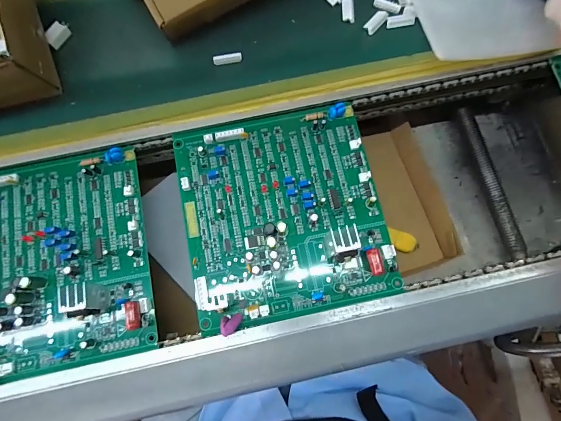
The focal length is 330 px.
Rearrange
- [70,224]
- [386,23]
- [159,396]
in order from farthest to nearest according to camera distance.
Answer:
[386,23] > [70,224] > [159,396]

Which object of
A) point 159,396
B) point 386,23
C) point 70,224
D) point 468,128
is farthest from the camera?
point 468,128

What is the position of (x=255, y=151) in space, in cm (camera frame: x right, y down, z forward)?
(-2.4, -5.6, 31.5)

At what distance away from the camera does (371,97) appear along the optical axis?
1.105ft

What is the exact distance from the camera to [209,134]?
314mm

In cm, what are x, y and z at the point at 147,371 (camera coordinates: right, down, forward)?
(-10.5, 12.8, 25.5)

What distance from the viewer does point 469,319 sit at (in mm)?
263

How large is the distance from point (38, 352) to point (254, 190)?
0.751ft

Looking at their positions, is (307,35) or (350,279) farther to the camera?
(307,35)

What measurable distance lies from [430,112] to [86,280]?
1.408 ft

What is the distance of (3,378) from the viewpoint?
0.260m

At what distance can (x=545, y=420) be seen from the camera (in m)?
0.473

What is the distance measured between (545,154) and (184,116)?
445 mm

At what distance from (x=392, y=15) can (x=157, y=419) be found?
0.553 metres

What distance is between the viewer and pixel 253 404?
15.17 inches

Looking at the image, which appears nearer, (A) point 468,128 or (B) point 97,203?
(B) point 97,203

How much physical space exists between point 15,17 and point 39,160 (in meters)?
0.120

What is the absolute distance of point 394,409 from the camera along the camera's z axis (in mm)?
363

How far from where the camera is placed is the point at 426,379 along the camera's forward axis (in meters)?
0.408

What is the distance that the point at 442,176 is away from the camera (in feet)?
1.377

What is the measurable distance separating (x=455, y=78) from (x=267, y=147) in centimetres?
20.3

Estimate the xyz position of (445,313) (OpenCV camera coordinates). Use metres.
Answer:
(0.132, 0.083, 0.266)

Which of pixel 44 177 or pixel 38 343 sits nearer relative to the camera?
pixel 38 343
